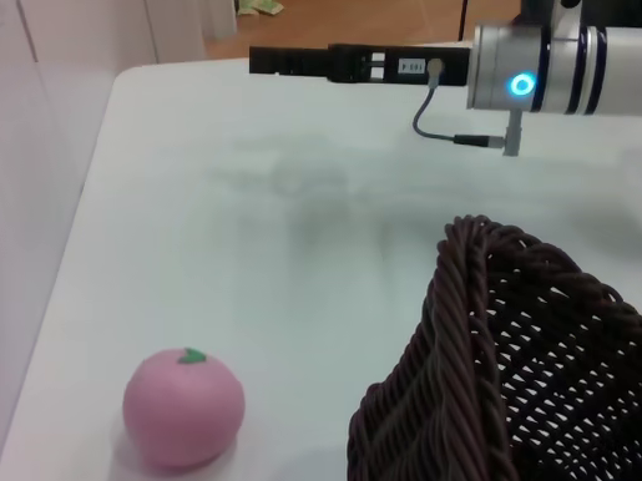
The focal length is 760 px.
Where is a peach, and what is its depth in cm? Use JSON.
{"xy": [183, 409], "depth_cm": 38.3}
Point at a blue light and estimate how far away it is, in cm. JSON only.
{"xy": [521, 86], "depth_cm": 46.5}
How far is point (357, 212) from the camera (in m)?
0.568
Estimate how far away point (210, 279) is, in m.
0.523
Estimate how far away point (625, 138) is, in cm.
61.1
